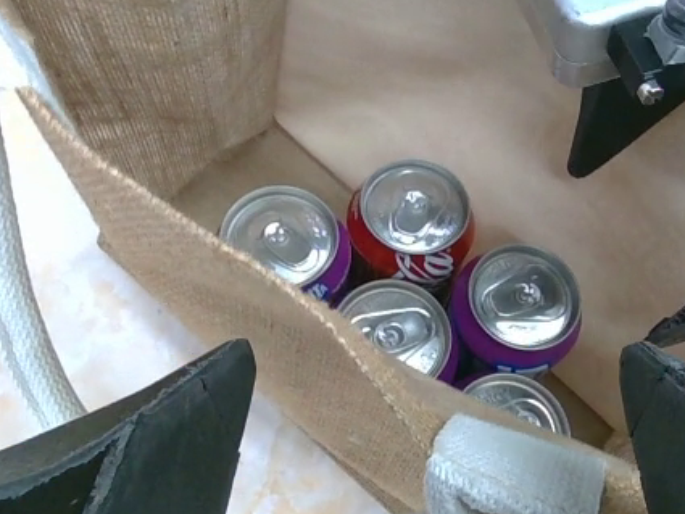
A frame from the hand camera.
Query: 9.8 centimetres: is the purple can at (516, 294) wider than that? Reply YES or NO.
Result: NO
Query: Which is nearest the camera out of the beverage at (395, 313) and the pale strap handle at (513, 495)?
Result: It looks like the pale strap handle is nearer.
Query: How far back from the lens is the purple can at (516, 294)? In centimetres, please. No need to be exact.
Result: 29 centimetres.
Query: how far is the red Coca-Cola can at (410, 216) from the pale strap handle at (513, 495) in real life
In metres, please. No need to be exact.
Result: Roughly 0.20 metres.
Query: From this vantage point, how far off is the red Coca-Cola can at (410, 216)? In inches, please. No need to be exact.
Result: 12 inches, roughly.
